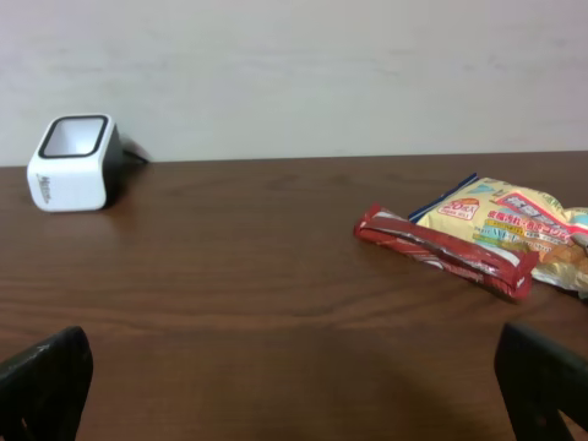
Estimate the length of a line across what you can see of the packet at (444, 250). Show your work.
Real size ≈ 16.0 cm
Endpoints: (357, 224), (530, 277)
Size in the image = sqrt((530 - 357)^2 + (277 - 224)^2) = 181 px
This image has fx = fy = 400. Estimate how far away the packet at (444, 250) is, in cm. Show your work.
Depth = focal length * real size / size in the image = 400 * 16.0 / 181 = 35.4 cm
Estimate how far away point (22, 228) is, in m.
0.44
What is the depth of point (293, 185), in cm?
51.5
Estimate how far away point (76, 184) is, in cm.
44.7
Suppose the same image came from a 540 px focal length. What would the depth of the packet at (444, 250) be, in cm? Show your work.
Depth = focal length * real size / size in the image = 540 * 16.0 / 181 = 47.7 cm
